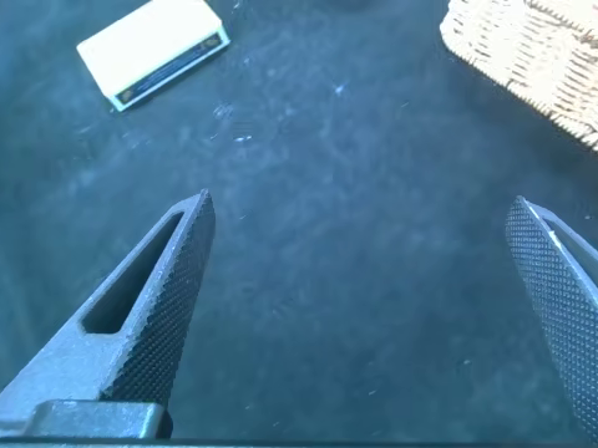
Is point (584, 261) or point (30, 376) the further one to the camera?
point (584, 261)

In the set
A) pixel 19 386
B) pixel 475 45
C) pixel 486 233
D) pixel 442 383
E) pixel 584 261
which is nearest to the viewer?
pixel 19 386

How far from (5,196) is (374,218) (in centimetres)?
25.9

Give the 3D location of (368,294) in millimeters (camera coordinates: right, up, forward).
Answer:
(38, -38, 218)

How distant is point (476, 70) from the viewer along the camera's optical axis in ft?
0.85

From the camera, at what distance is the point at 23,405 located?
6.9 cm

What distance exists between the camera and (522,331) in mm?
194

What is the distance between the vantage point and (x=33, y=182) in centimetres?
29.9

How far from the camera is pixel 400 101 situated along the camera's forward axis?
0.26 metres

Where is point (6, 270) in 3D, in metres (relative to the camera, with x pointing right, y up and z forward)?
(-0.188, -0.030, 0.274)

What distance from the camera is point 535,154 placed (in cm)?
22.7

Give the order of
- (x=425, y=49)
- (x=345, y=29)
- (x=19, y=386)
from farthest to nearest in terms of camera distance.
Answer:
1. (x=345, y=29)
2. (x=425, y=49)
3. (x=19, y=386)

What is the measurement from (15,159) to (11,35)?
13.6 cm

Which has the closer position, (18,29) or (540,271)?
(540,271)

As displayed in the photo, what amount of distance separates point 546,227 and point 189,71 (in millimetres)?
276

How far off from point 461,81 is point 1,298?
1.065ft

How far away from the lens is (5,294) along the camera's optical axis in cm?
26.7

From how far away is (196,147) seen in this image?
28.1 centimetres

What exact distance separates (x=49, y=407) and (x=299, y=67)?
0.876 ft

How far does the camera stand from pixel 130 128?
30.0 cm

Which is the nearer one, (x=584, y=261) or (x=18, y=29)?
(x=584, y=261)

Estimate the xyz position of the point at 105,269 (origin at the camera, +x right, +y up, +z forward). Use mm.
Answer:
(-119, -28, 259)

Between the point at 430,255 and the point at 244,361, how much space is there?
4.57 inches
